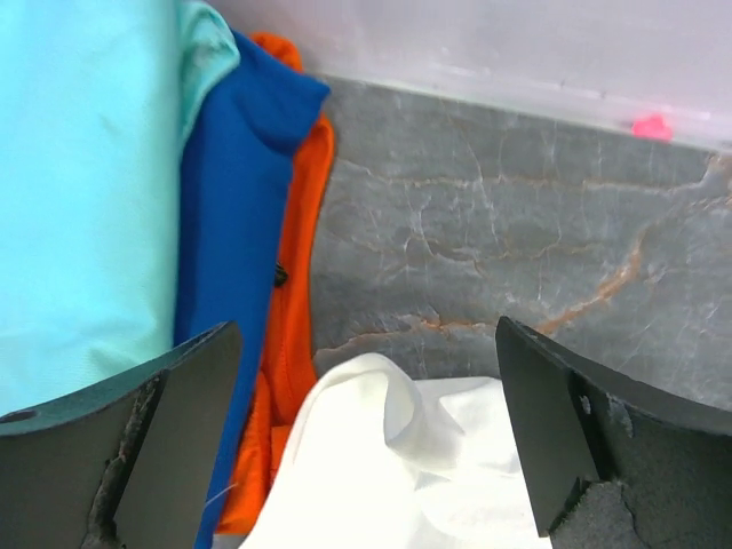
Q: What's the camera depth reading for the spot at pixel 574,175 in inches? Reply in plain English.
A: The range from the camera to the spot at pixel 574,175 is 8.7 inches.
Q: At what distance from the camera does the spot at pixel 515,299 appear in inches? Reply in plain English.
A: The spot at pixel 515,299 has a depth from the camera of 8.4 inches.
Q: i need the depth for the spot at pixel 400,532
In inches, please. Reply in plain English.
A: The camera sees the spot at pixel 400,532 at a depth of 7.6 inches.
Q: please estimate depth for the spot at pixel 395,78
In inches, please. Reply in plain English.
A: The range from the camera to the spot at pixel 395,78 is 9.3 inches.
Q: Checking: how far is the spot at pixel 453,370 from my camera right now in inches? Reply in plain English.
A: Measured from the camera, the spot at pixel 453,370 is 8.2 inches away.
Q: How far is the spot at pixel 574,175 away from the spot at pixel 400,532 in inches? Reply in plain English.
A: Measured point to point, the spot at pixel 574,175 and the spot at pixel 400,532 are 7.3 inches apart.
